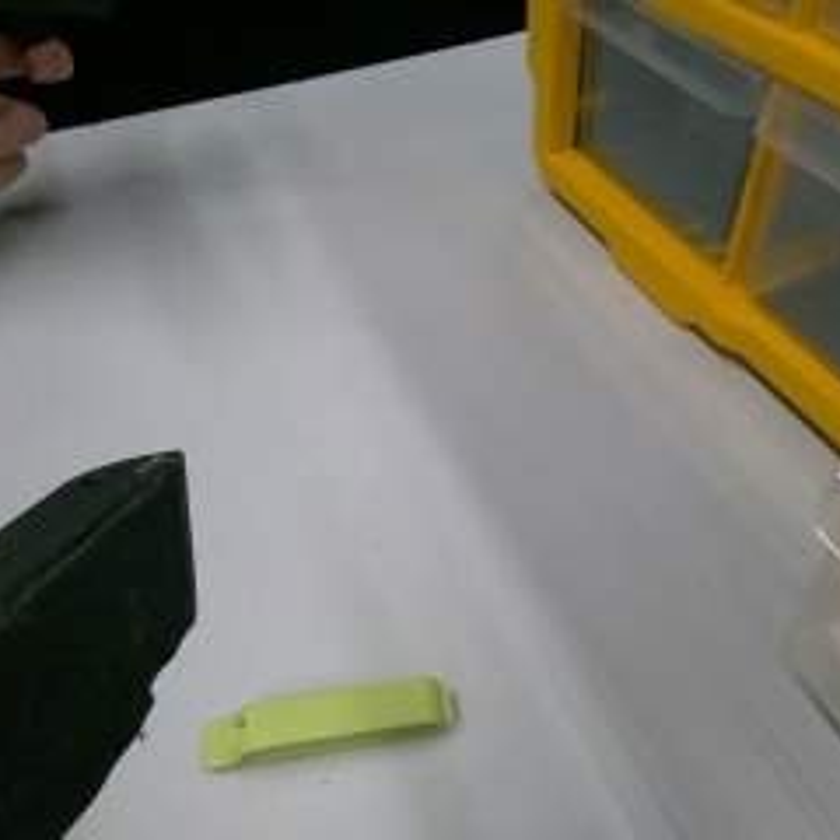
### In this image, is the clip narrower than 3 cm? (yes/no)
Yes

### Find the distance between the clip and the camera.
Roughly 20.5 cm

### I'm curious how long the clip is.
Roughly 7.0 cm

